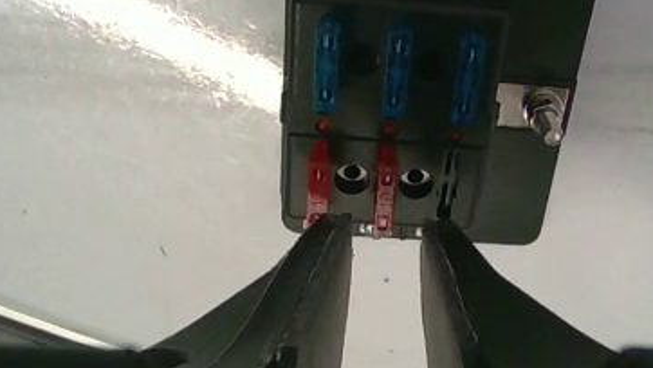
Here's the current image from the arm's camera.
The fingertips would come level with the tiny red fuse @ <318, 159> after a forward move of 1.9 cm.
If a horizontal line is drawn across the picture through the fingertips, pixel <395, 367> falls below it.
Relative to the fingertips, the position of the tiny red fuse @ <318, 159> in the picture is higher.
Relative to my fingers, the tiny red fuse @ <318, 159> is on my left.
